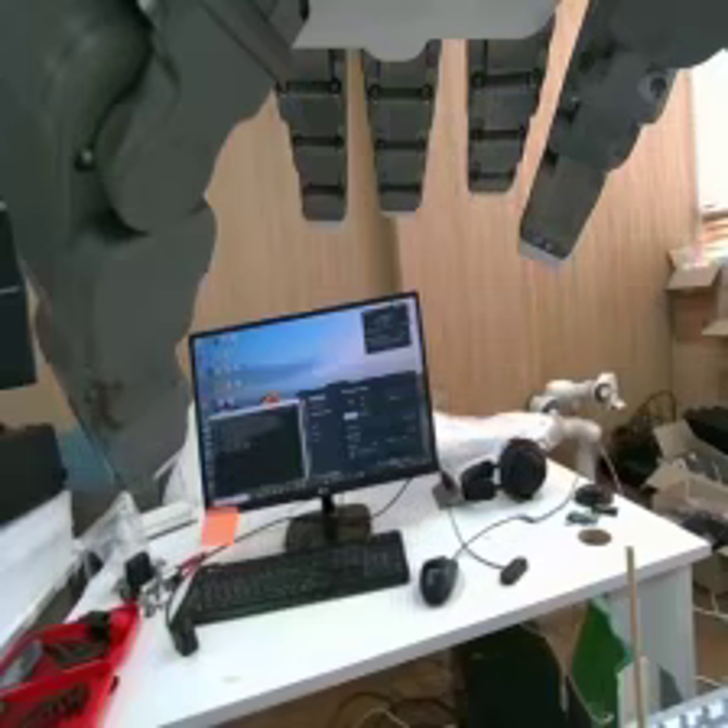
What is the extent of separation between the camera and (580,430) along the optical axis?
260.7 cm

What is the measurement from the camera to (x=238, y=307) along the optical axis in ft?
8.549

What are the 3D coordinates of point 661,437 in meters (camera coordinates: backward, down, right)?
(-2.417, 0.307, 1.601)

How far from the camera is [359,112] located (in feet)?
8.898

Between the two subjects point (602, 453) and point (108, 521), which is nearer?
point (108, 521)

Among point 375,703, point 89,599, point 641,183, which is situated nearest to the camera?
point 89,599

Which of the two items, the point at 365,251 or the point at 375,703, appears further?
the point at 365,251

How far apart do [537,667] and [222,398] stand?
0.847 m

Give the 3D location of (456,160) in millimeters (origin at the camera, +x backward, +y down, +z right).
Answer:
(-2638, -902, 521)

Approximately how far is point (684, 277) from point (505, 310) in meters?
1.245

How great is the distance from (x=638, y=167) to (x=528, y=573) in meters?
2.948

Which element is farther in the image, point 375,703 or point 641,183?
point 641,183

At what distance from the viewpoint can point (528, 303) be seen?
2.777 m

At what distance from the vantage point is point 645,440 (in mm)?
2886

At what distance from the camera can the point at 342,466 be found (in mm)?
1024

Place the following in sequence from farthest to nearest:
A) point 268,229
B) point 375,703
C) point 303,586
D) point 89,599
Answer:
point 268,229, point 375,703, point 89,599, point 303,586

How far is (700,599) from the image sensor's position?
1.933 metres

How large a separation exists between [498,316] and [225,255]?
65.10 inches

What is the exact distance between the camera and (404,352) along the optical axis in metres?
1.041

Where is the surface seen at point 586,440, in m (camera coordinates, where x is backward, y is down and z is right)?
(-2.645, 0.350, 1.299)

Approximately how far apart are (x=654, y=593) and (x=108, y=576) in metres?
1.133

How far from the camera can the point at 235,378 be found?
40.57 inches

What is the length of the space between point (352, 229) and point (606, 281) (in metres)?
1.691
